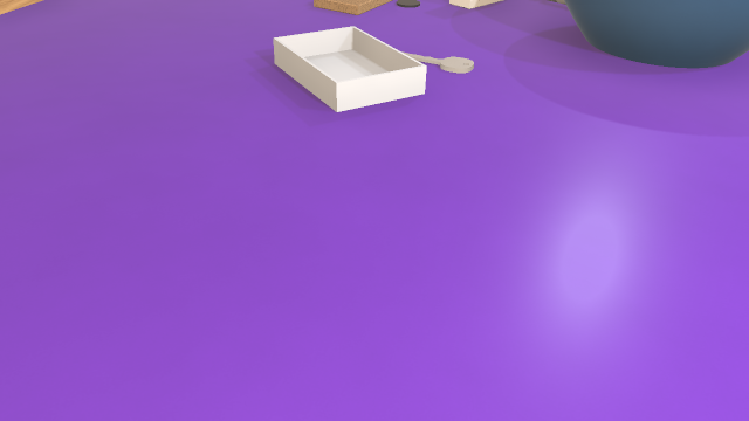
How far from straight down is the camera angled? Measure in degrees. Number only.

57

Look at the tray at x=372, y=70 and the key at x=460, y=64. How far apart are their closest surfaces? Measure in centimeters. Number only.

2

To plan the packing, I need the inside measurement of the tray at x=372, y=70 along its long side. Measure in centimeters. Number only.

8

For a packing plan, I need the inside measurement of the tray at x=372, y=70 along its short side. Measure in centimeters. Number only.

5

